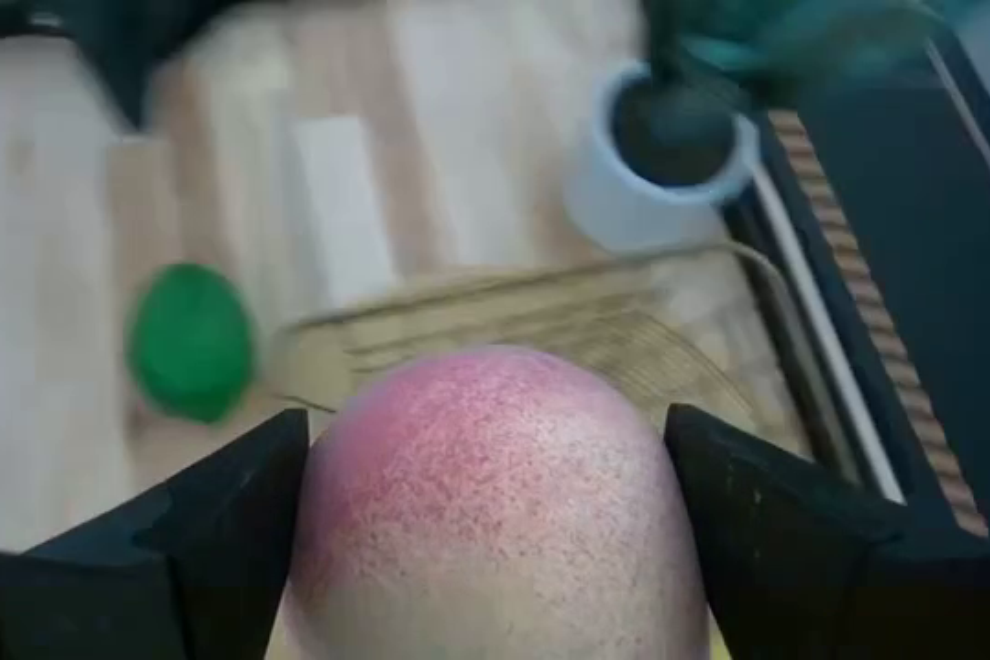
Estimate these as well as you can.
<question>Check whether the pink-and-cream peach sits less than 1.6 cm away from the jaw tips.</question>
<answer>No</answer>
